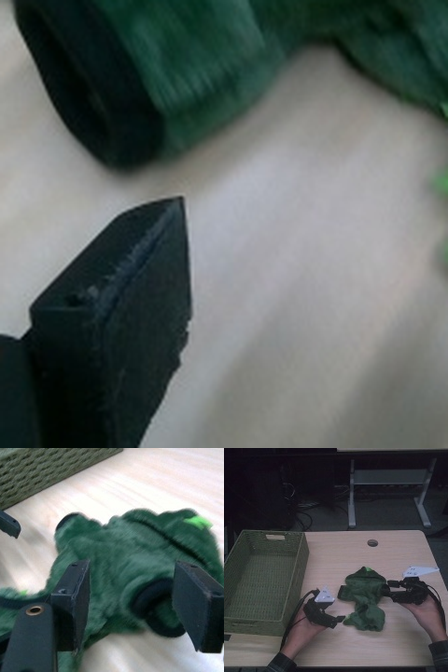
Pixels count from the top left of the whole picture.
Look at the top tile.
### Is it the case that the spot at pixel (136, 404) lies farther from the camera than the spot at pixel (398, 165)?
No

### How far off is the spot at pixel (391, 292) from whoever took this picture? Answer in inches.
5.2 in

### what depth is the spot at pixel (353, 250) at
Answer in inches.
5.4 in

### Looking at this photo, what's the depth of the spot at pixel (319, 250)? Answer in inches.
5.4 in

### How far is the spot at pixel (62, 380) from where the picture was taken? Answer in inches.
2.8 in

